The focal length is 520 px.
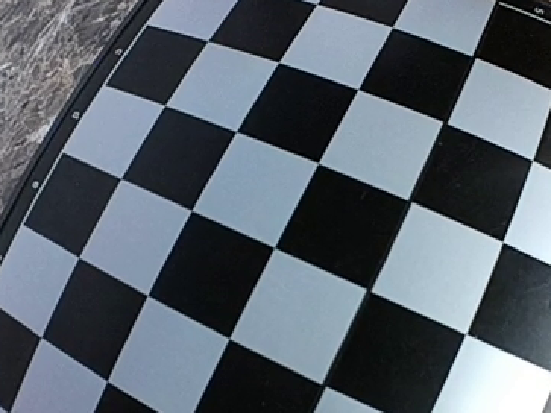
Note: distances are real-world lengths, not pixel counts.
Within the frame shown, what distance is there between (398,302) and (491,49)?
0.101 m

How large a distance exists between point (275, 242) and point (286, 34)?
82mm

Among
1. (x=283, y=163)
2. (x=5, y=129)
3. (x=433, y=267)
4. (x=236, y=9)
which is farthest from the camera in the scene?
(x=5, y=129)

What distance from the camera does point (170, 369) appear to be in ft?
0.514

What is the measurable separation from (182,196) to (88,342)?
0.059m

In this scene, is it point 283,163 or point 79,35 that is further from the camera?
point 79,35

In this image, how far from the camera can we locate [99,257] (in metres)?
0.175

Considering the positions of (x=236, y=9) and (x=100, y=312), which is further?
(x=236, y=9)

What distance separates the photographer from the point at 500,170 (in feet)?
0.523

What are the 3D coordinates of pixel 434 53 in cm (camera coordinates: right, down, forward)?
(5.7, -5.7, 17.9)

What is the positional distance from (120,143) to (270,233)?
6.9 cm

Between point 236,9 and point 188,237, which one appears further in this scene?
point 236,9

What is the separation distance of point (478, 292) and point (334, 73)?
91 mm

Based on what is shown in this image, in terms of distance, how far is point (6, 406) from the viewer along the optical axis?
16.3 cm

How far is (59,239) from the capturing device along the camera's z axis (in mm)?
180

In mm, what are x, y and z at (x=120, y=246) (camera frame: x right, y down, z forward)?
(-53, 13, 174)

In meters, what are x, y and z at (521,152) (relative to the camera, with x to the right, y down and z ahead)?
(0.081, -0.020, 0.160)

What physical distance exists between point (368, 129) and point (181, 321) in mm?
88

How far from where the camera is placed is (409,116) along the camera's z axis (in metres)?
0.172

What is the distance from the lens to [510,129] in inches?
6.45

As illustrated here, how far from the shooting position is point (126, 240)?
17.5 cm

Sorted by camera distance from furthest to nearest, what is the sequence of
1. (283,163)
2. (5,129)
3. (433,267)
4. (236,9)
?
(5,129) > (236,9) > (283,163) > (433,267)

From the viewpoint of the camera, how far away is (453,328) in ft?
0.476
